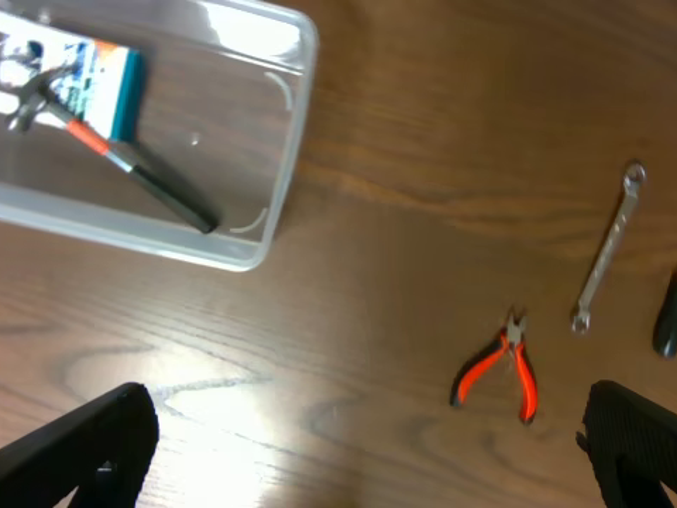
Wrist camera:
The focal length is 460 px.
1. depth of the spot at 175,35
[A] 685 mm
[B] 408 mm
B
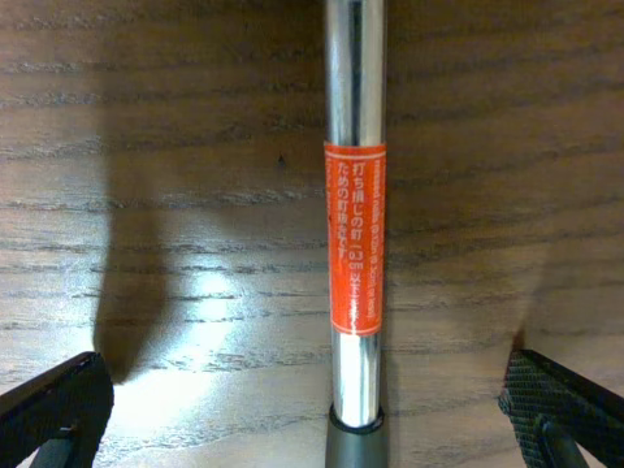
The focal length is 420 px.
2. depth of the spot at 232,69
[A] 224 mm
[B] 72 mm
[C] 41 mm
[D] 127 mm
B
